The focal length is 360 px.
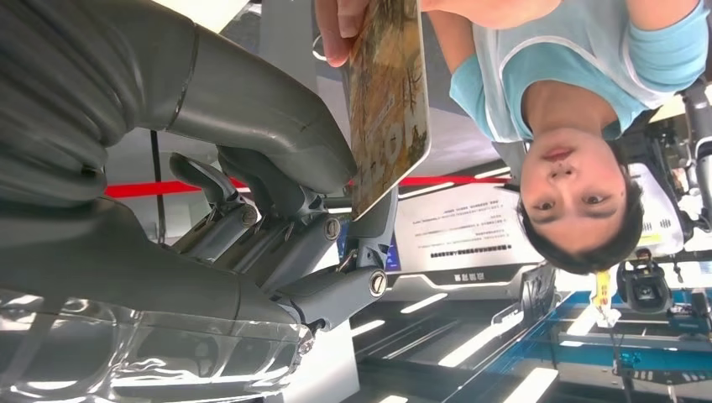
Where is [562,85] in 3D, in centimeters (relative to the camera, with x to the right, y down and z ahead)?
(31.9, -18.6, 55.0)

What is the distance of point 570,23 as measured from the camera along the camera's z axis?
0.536 meters

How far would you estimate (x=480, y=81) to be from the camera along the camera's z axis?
0.652m

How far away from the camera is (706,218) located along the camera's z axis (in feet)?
4.471

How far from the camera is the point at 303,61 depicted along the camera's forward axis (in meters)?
1.580

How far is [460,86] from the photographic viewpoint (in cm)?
68.7

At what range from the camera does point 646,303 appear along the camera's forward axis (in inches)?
59.05

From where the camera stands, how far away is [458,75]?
2.229ft

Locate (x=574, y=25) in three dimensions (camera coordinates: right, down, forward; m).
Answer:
(0.328, -0.270, 0.533)

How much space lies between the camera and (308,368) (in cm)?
324.1

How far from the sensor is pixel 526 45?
57.5 cm
